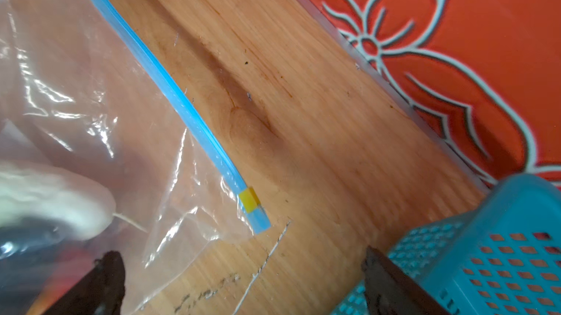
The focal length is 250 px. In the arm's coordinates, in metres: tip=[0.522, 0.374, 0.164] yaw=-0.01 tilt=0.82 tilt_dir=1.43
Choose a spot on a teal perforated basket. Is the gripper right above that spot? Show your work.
Teal perforated basket: pixel (509, 263)
Spot straight below the gripper: (220, 236)
Error right in the picture ~ 0.229 m
Error up in the picture ~ -0.020 m
Picture right, in the arm's axes = (cos(yaw), sin(yaw)) = (cos(-0.01), sin(-0.01)) = (1.000, -0.010)
Picture up, in the arm's axes = (-sin(yaw), cos(yaw)) = (0.010, 1.000)
Move = error right * picture right + error up * picture up = 0.229 * (1.000, -0.010) + (-0.020) * (0.010, 1.000) = (0.229, -0.022) m
Target = tip + move = (0.522, 0.374) + (0.229, -0.022) = (0.751, 0.352) m
Length of the move = sqrt(0.229**2 + (-0.022)**2) = 0.230 m
Lined up (within 0.02 m)? 0.230 >= 0.02, so no
